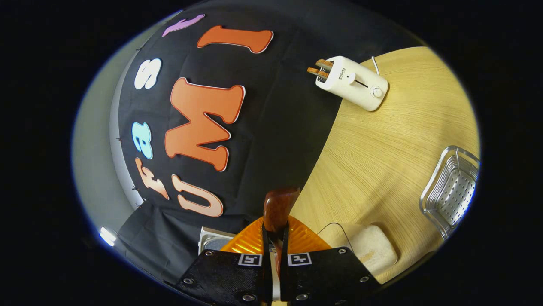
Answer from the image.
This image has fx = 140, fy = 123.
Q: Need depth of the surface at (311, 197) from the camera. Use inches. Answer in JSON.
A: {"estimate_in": 21.5}
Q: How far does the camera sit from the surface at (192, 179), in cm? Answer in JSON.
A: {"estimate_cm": 57.1}
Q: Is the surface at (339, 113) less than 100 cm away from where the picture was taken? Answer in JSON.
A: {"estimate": true}
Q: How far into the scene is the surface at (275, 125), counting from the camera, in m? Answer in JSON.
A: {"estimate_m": 0.486}
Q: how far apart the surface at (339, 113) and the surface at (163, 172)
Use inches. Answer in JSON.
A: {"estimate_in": 37.1}
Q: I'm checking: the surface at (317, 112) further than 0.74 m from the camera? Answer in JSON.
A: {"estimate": false}
